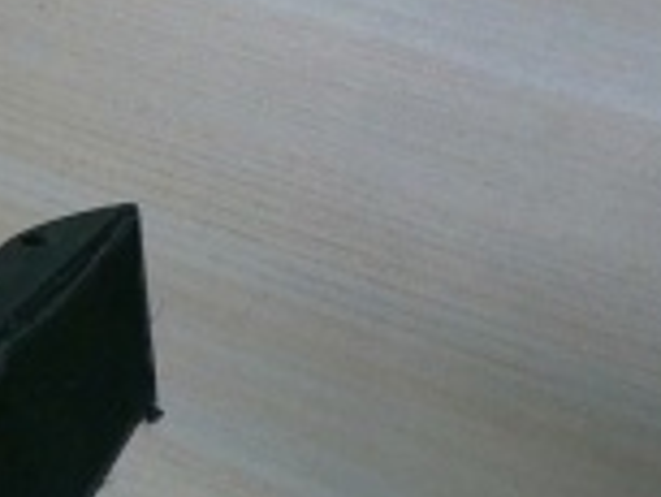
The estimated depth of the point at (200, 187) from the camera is 18 cm.
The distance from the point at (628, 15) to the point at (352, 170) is 6 cm.
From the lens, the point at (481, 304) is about 16 cm away.
